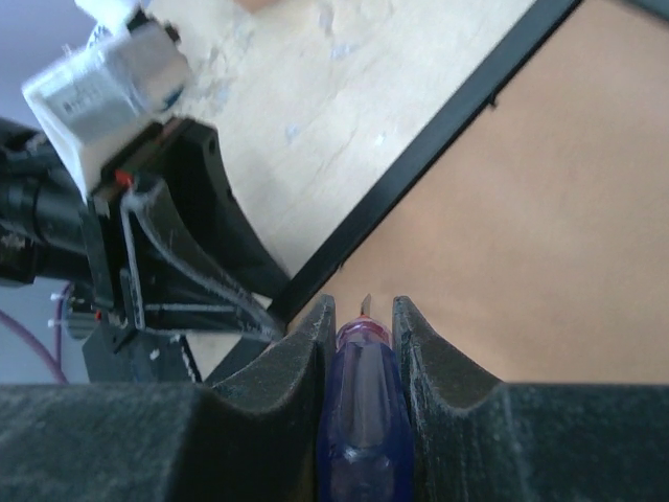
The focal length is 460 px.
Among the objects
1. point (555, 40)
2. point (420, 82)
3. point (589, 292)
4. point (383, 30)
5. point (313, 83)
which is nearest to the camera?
point (589, 292)

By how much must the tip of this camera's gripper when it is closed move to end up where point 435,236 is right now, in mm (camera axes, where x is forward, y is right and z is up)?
(87, 43, 25)

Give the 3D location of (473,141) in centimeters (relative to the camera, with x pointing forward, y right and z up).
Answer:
(23.3, 7.2, 5.7)

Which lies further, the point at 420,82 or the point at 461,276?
the point at 420,82

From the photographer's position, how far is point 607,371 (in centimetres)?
17.4

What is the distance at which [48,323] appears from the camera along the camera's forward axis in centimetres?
50.9

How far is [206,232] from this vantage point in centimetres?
27.6

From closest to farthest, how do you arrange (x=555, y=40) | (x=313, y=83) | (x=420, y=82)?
(x=555, y=40) → (x=420, y=82) → (x=313, y=83)

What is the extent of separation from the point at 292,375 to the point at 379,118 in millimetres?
243

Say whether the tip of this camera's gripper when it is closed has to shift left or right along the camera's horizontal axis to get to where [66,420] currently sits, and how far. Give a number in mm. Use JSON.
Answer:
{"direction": "left", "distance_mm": 30}

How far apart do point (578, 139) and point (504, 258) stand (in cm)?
6.4

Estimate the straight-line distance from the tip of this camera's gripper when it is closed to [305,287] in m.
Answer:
0.14

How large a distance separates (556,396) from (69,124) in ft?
0.66

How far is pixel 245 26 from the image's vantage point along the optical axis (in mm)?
419

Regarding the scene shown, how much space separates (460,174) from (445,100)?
0.196 ft

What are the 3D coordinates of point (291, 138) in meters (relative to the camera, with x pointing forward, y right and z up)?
(0.348, -0.032, 0.085)

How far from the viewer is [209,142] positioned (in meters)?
0.25

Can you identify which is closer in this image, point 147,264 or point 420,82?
point 147,264

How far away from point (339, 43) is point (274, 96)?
68 millimetres

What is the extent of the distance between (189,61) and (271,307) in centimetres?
30.3

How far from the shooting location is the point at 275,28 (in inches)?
15.30

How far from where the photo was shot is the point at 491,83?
0.752 ft

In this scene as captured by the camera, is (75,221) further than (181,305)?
No

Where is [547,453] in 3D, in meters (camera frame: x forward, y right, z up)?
(0.030, 0.015, -0.014)

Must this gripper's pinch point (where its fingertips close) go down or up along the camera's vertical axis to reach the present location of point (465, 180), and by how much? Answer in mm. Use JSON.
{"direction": "up", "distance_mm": 54}

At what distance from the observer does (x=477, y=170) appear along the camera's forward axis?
22.8 centimetres

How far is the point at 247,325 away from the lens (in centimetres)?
27.3
